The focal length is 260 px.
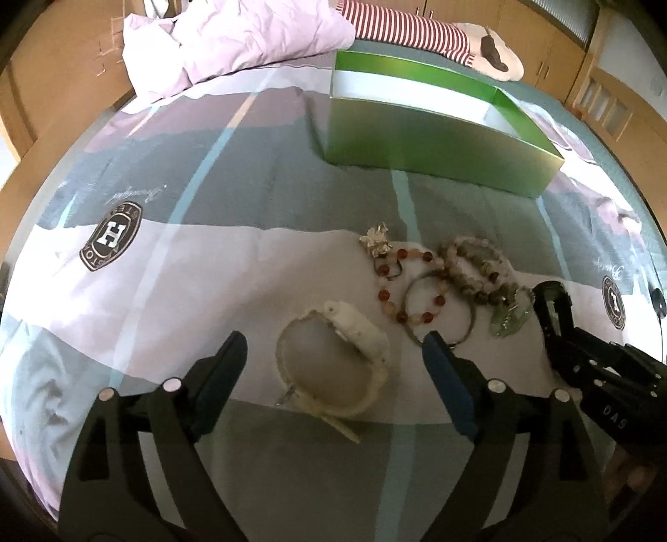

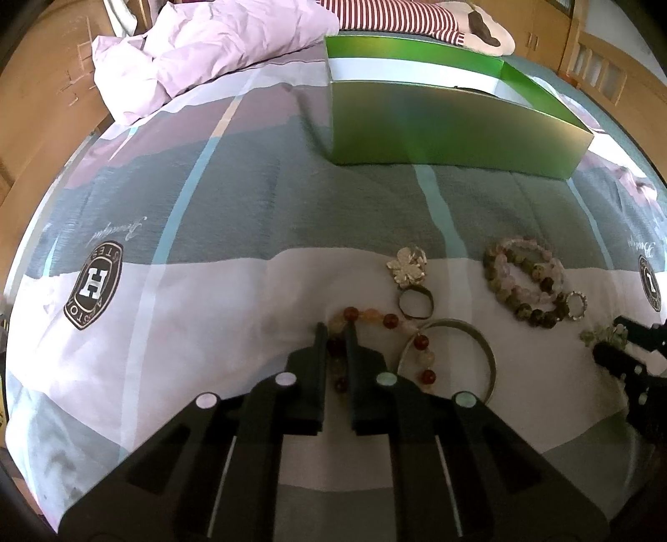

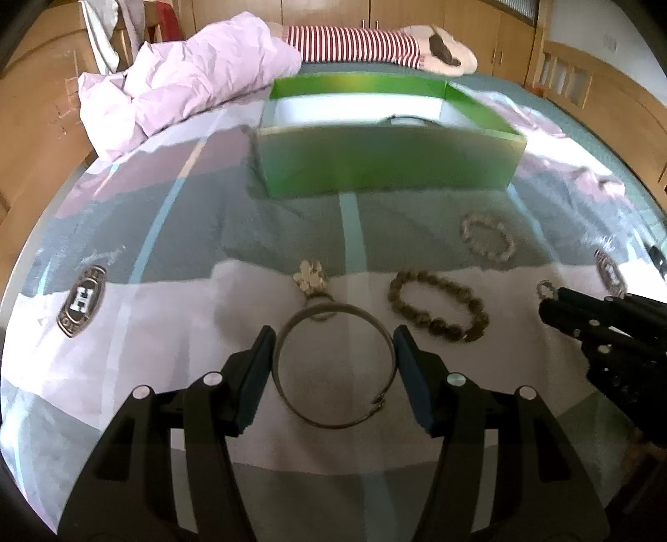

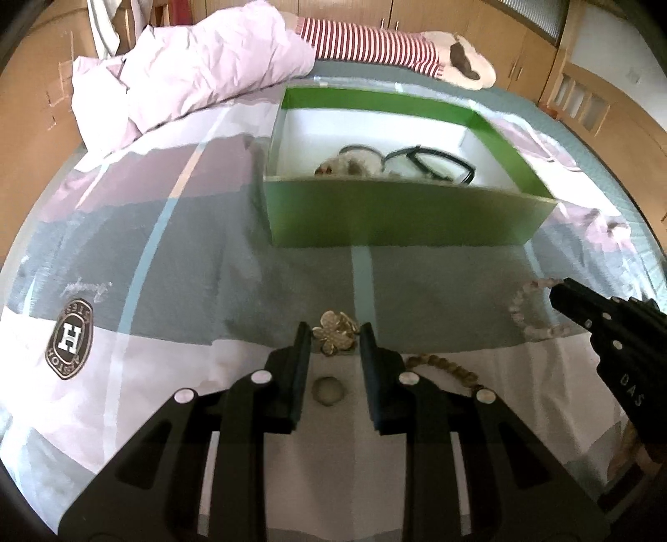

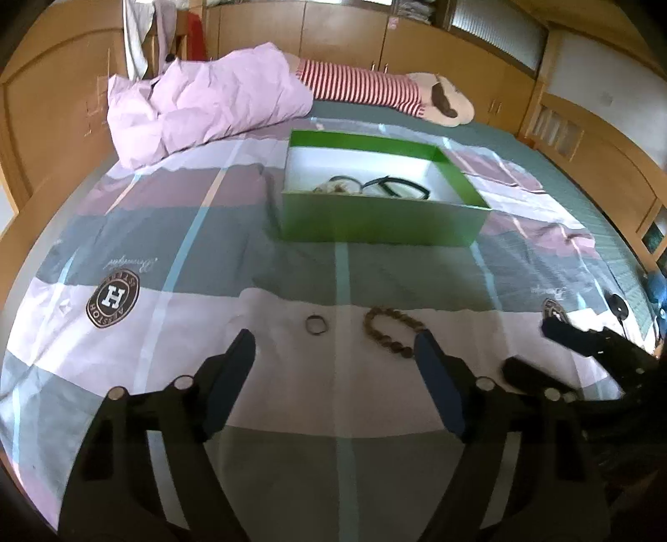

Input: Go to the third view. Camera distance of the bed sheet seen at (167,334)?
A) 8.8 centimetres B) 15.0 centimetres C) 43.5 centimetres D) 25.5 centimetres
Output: B
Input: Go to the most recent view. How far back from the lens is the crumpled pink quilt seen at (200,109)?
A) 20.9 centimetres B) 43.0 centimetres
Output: B
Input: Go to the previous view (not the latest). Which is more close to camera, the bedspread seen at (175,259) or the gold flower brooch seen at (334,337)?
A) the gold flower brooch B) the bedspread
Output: A
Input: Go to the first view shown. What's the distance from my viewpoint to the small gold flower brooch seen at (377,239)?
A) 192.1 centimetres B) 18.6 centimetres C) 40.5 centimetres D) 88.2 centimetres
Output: B
